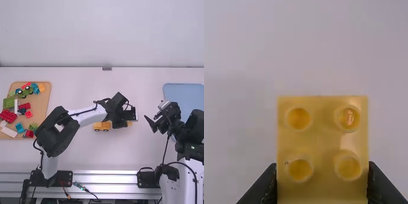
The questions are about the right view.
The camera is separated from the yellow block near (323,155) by 8 cm.
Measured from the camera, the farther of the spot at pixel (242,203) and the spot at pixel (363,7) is the spot at pixel (363,7).
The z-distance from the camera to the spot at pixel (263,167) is 15 cm.
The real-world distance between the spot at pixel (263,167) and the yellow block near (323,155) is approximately 8 cm.
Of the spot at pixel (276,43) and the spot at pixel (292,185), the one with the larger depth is the spot at pixel (276,43).
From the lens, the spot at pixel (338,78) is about 15 cm away.
